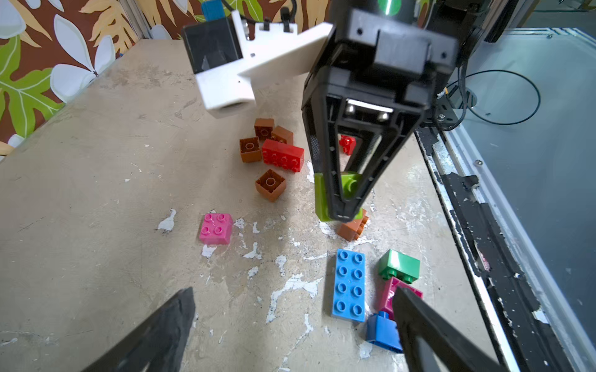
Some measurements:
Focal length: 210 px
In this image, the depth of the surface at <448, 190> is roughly 12.2 inches.
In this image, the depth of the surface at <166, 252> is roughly 10.2 inches.
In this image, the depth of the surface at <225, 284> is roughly 9.4 inches.
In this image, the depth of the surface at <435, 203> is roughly 11.7 inches.
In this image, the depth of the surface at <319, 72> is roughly 4.7 inches.
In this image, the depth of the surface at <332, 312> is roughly 8.1 inches.
